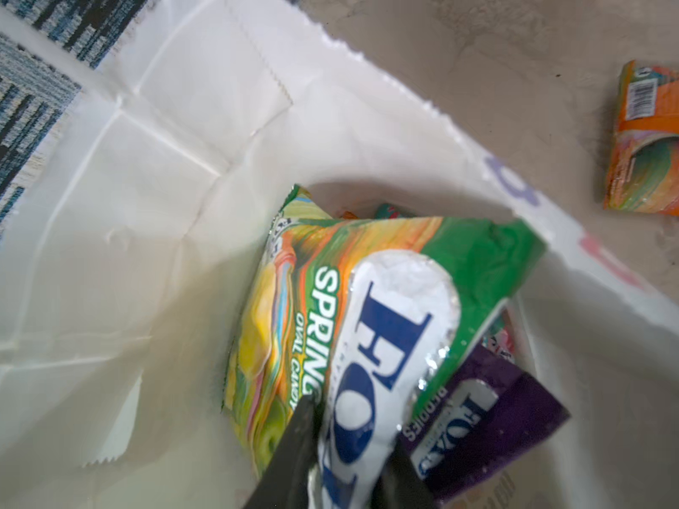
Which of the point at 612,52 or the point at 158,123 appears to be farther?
the point at 612,52

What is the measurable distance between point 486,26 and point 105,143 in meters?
0.413

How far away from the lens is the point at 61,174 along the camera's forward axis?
0.087 meters

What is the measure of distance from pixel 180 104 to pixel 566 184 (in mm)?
338

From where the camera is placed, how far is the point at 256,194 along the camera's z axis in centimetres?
14.2

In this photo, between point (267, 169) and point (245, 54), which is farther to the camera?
point (267, 169)

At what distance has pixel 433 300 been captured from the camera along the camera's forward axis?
0.067 meters

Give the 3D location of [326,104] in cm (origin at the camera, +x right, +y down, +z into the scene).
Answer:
(-0.5, -5.3, 10.9)

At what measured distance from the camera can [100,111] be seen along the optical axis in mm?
85

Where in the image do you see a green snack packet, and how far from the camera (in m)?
[378, 286], 0.076 m

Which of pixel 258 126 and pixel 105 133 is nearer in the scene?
pixel 105 133

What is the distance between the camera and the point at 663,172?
241mm

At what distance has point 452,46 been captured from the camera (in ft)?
1.127

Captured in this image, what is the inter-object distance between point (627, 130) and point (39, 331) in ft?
1.352

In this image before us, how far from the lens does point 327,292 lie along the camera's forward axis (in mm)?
93

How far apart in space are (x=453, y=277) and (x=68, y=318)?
12.7 centimetres

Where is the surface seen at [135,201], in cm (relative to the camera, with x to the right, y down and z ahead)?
(-7.5, -1.8, 10.6)

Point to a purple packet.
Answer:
[488,419]

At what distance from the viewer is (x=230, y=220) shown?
0.459ft
